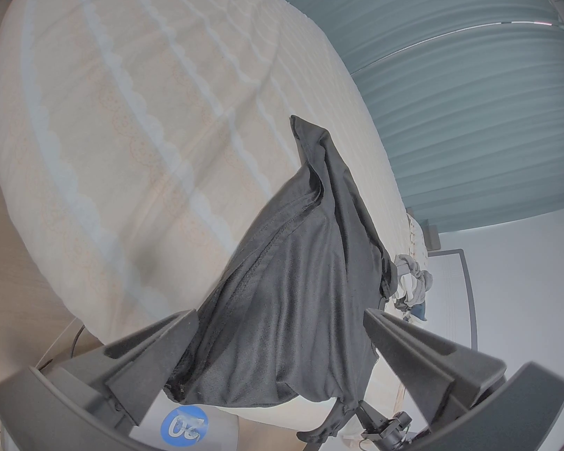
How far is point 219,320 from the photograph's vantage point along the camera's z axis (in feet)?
0.416

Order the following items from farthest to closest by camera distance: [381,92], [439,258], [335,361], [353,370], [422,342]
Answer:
[439,258], [381,92], [353,370], [335,361], [422,342]

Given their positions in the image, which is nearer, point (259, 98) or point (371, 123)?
point (259, 98)

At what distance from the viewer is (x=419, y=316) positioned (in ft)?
2.199

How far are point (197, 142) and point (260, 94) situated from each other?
0.437 ft

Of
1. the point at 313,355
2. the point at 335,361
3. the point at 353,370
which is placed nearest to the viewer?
the point at 313,355

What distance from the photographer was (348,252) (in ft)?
0.986

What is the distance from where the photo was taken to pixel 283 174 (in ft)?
0.714

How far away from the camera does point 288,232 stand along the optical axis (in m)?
0.203

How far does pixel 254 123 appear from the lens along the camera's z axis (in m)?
0.194

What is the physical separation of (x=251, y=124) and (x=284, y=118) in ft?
0.256

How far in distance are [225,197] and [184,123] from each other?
7.7 cm

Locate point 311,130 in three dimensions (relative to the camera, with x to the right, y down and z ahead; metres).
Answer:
(0.050, -0.159, 0.280)

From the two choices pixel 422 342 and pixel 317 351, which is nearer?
pixel 422 342

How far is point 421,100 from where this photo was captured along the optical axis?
99.3cm

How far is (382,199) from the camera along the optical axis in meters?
0.647

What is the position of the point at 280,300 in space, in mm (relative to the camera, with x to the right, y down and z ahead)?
(-1, 77, 178)

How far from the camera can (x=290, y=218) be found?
0.676 feet

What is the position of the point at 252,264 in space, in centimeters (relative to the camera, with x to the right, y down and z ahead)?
(-2.6, 3.4, 15.8)

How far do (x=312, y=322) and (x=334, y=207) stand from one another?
6.99 inches

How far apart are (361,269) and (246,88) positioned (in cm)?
37.4

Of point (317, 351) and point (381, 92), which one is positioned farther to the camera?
point (381, 92)

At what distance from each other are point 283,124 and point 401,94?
150.0 centimetres
